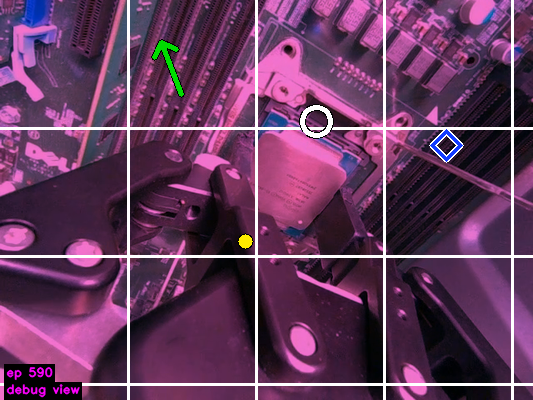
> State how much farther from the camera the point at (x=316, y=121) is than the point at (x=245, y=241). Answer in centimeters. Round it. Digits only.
6
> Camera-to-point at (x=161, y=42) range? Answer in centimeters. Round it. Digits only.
12
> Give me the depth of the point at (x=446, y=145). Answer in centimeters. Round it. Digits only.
14
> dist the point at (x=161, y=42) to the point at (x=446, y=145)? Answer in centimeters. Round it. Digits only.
12
